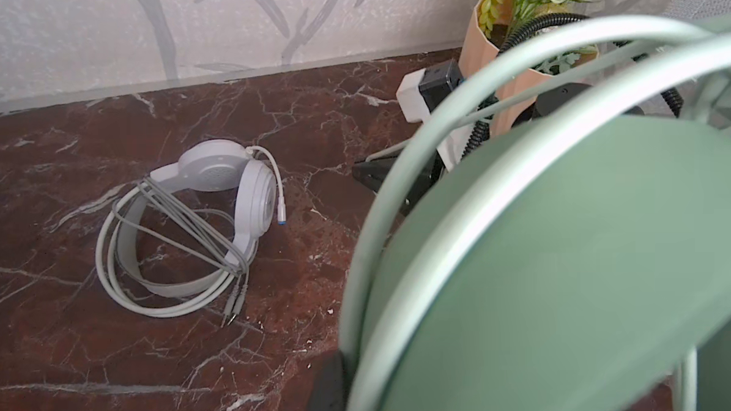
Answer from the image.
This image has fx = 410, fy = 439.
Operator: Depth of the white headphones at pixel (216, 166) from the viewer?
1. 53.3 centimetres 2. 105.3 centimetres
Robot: 1.
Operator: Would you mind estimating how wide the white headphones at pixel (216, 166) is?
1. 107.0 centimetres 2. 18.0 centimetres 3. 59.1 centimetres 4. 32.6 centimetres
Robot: 2.
